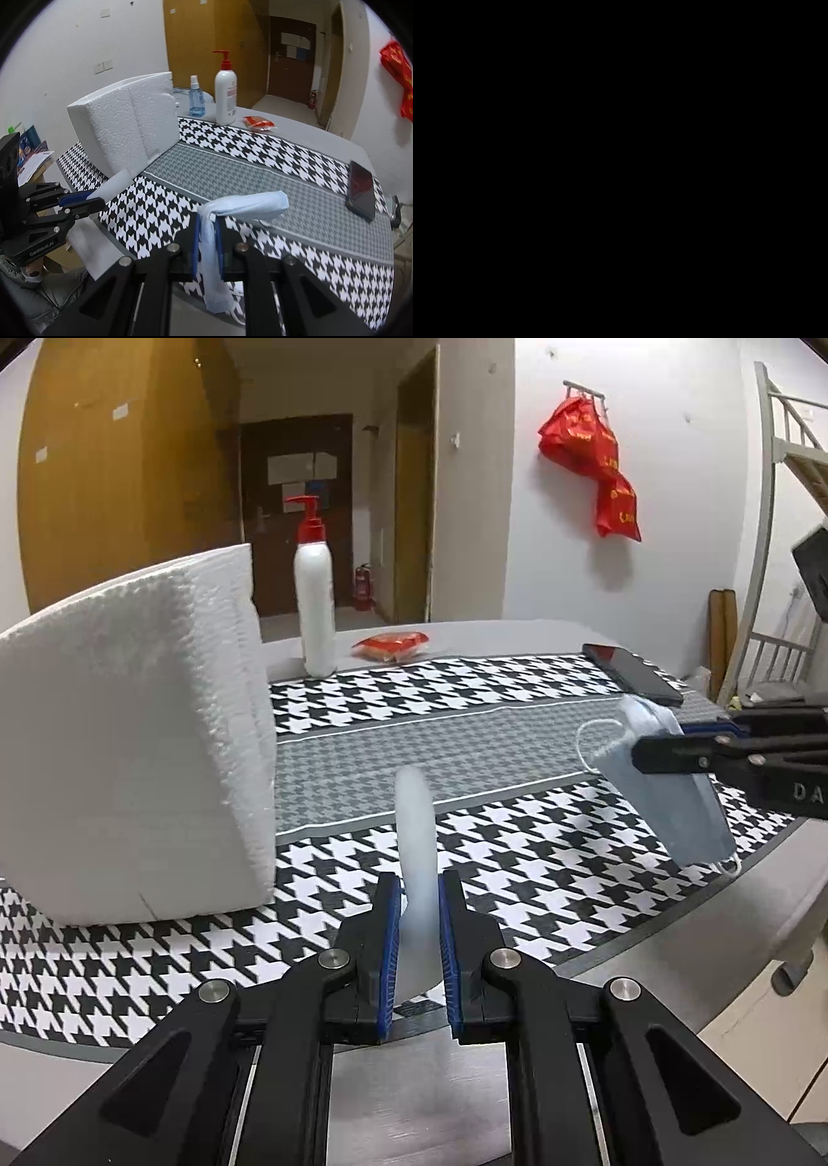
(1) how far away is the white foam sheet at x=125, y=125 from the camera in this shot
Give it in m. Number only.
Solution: 0.213
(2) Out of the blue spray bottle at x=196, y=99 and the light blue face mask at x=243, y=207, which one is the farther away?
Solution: blue spray bottle
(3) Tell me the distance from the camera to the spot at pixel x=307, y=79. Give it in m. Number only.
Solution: 2.464
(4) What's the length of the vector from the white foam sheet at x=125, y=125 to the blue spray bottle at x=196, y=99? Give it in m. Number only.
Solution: 0.277
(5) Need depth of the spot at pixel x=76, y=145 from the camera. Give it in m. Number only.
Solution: 0.420
